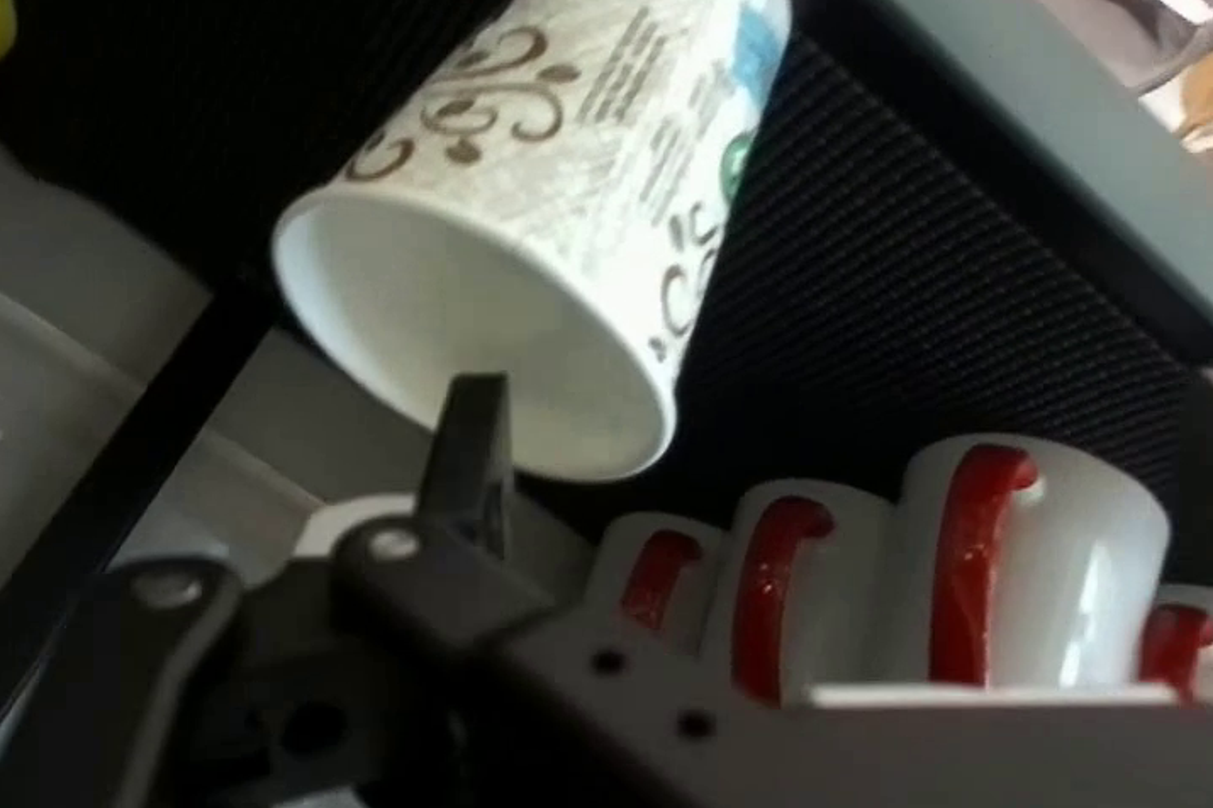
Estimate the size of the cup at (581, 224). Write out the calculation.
Real span ~ 12.6 cm
Endpoints: (396, 408), (788, 20)
Span in the image = sqrt((788 - 396)**2 + (408 - 20)**2) = 552 px
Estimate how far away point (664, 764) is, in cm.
8.1
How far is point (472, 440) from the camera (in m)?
0.138
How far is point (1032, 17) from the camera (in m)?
0.324
